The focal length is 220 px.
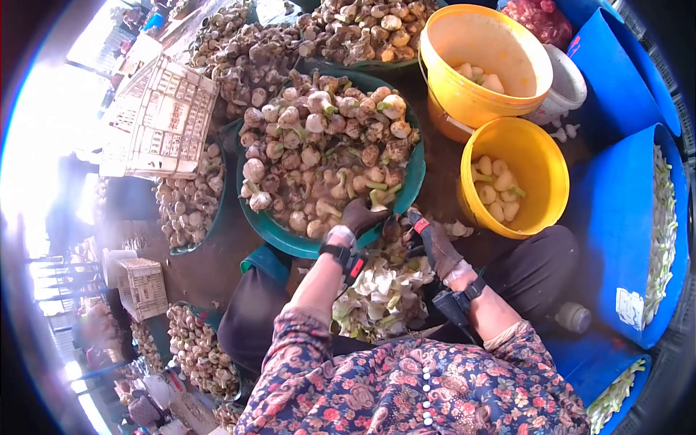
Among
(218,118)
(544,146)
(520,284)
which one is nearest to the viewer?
(520,284)

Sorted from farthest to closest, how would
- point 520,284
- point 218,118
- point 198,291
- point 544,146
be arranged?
1. point 198,291
2. point 218,118
3. point 544,146
4. point 520,284

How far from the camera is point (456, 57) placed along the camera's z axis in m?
0.48

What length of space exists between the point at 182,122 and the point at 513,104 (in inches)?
32.38

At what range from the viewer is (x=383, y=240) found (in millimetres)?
619

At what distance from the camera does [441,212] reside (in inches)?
25.74

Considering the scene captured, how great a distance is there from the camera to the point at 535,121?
54.6 centimetres

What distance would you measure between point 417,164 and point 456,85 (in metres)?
0.23

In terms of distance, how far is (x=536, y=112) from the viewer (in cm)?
49.2

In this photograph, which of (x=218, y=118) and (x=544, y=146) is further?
(x=218, y=118)

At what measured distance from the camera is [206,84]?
1.552ft

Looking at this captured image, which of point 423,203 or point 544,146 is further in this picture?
point 423,203

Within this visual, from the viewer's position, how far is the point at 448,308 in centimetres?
32.8

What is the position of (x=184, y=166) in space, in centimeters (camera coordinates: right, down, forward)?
(-53.6, -17.2, 49.3)

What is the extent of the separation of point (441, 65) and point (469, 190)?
0.839ft

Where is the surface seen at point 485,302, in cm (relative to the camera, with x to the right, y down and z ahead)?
(20.0, 13.0, 31.4)

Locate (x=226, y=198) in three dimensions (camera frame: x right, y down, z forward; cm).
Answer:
(-58.5, -10.8, 82.1)

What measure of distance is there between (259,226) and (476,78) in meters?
0.82

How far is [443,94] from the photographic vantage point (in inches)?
16.54

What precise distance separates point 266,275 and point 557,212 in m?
0.71

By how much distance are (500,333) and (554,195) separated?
0.37 m

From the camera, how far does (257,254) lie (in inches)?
22.01
